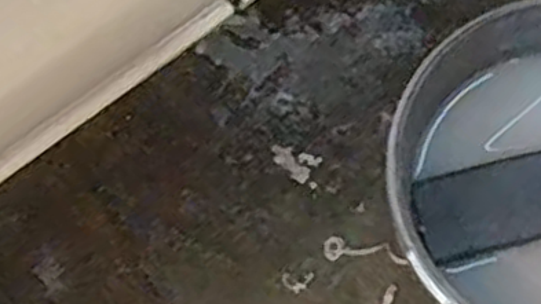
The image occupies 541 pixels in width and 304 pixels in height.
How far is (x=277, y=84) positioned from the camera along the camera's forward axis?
0.829m

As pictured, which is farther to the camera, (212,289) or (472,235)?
(212,289)

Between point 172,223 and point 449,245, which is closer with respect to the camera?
point 449,245

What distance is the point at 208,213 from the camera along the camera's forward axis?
80.3 centimetres

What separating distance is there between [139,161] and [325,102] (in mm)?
178

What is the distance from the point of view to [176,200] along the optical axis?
0.810 m

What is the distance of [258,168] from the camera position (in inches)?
31.77

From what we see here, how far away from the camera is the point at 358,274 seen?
30.14 inches

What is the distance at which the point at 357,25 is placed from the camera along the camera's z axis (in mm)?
833

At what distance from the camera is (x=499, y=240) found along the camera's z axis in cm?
58.9

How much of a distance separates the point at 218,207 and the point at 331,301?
0.132 metres

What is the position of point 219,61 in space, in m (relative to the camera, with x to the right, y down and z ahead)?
(-0.048, -0.086, 0.838)

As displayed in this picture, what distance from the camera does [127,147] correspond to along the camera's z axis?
82.6cm

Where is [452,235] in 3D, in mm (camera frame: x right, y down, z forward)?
(124, 58, 594)

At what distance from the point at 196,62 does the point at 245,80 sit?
0.162 ft

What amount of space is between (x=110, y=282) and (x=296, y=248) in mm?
168

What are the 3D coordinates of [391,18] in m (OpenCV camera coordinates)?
(0.115, -0.128, 0.826)

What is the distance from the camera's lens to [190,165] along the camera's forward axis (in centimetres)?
81.5

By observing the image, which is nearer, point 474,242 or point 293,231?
point 474,242

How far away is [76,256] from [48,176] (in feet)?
0.254

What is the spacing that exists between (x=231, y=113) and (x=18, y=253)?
0.742ft
